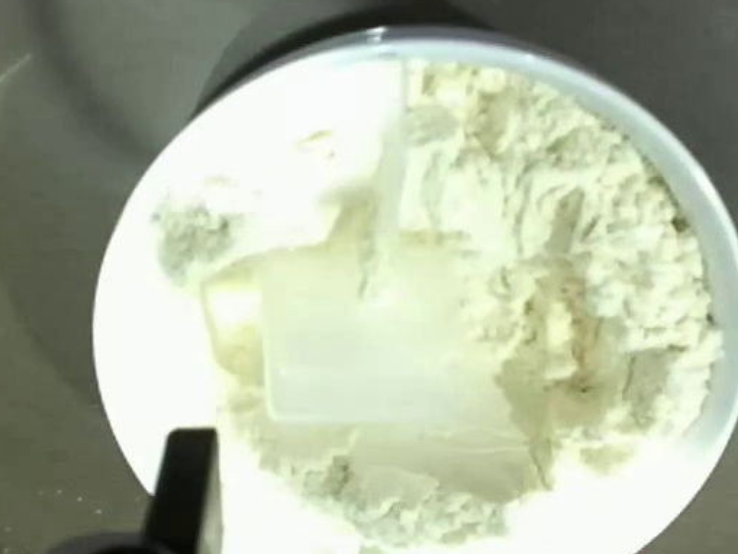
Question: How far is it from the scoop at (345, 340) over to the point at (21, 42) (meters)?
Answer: 0.130 meters

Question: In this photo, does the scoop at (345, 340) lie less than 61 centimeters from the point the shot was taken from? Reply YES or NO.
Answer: YES

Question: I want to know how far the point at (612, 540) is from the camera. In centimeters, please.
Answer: 28.3 centimeters

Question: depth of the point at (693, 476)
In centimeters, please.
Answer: 27.6 centimeters

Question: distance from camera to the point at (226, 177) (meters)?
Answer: 0.250 meters

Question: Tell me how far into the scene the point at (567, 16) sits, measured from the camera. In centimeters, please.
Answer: 30.0 centimeters

